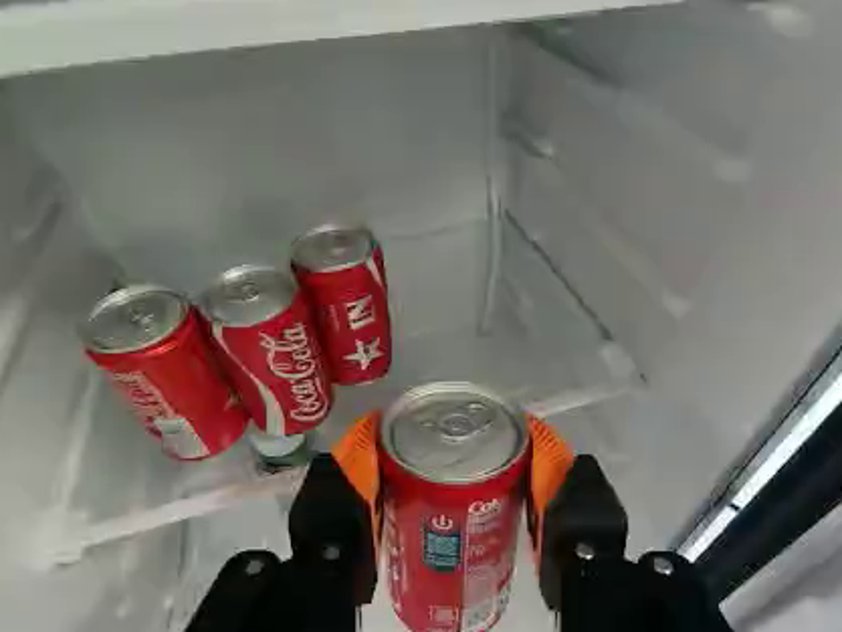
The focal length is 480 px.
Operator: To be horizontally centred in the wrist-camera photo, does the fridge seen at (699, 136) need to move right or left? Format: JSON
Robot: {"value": "left"}
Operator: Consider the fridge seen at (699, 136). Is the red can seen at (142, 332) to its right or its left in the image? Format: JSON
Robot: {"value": "left"}
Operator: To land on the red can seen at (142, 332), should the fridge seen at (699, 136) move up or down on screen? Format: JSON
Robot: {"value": "down"}
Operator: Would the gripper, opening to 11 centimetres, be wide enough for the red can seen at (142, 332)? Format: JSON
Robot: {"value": true}
